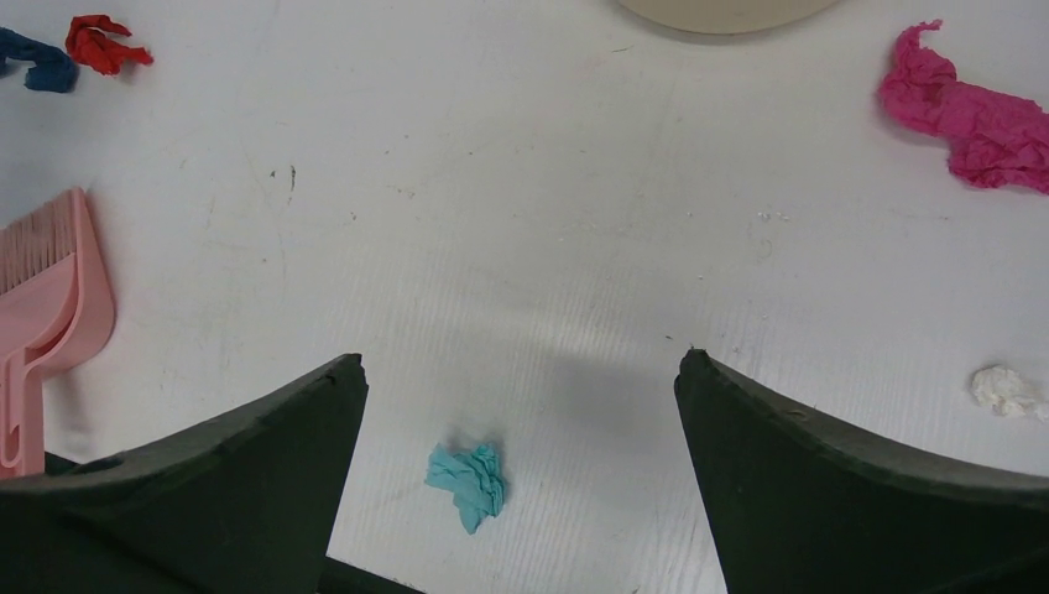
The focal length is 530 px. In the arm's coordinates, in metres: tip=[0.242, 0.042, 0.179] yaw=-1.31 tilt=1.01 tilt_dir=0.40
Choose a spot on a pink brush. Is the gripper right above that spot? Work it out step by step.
Pink brush: pixel (56, 297)
Spot straight below the gripper: (579, 360)
Gap right in the picture ≈ -0.364 m
Gap up in the picture ≈ 0.043 m
Picture right, in the arm's axes = (cos(yaw), sin(yaw)) = (cos(-1.31), sin(-1.31)) = (0.258, -0.966)
Picture up, in the arm's axes = (-sin(yaw), cos(yaw)) = (0.966, 0.258)
Move = gap right · picture right + gap up · picture up = -0.364 · (0.258, -0.966) + 0.043 · (0.966, 0.258) = (-0.052, 0.363) m
New position = tip + move = (0.242, 0.042) + (-0.052, 0.363) = (0.190, 0.405) m
Length of the move = √((-0.052)² + 0.363²) = 0.367 m
Lined up (within 0.02 m)? 0.367 ≥ 0.02, so no
